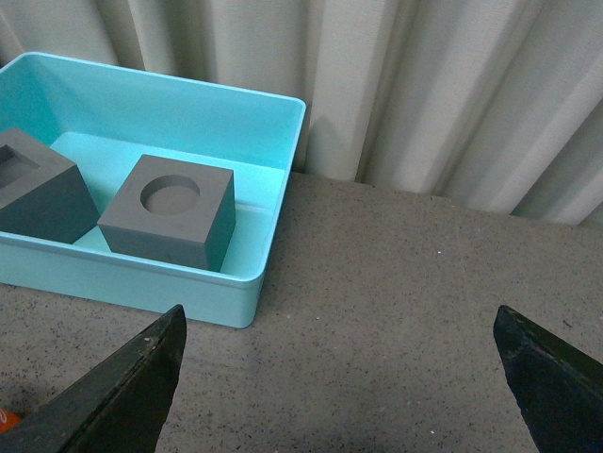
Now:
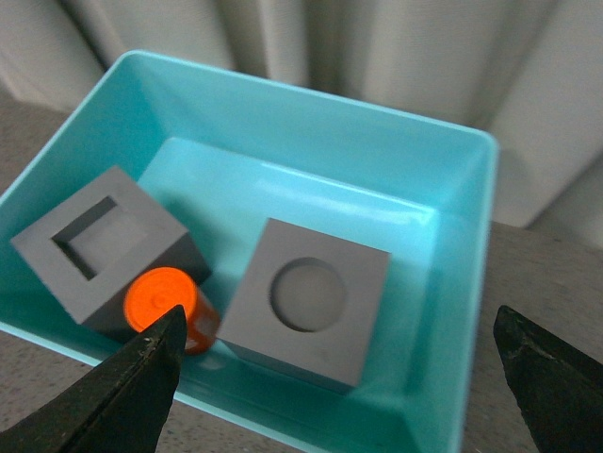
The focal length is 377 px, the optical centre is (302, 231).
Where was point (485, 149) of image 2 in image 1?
[299, 111]
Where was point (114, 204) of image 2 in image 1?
[11, 154]
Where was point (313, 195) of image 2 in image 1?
hidden
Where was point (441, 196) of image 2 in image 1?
[285, 158]
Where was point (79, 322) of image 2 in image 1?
out of view
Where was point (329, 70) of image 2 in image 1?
[191, 68]
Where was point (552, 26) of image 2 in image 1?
[319, 26]
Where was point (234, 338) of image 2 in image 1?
[108, 221]
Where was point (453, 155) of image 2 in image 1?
[283, 119]
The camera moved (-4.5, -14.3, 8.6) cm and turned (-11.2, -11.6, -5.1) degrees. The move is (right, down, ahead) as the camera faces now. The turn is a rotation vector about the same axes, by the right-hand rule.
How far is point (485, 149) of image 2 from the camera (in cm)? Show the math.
In image 1: (299, 111)
Lens distortion: small
Corrected for the turn = (299, 111) rotated by (11.2, 11.6, 5.1) degrees = (395, 23)
Shift in y = 23 - 149 = -126 px
Pixels from centre = 23 - 231 = -208 px
Depth = (focal length × move down - pixels from centre × move ahead) / shift = (377 × (-14.3) - (-208) × 8.6) / (-126) = (-5391.1 - (-1788.8)) / (-126) = -3602.3 / (-126) = 28.6 cm
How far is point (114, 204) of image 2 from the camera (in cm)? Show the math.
In image 1: (11, 154)
Lens distortion: small
Corrected for the turn = (11, 154) rotated by (11.2, 11.6, 5.1) degrees = (114, 66)
Shift in y = 66 - 204 = -138 px
Pixels from centre = 66 - 231 = -165 px
Depth = (focal length × move down - pixels from centre × move ahead) / shift = (377 × (-14.3) - (-165) × 8.6) / (-138) = (-5391.1 - (-1419)) / (-138) = -3972.1 / (-138) = 28.8 cm
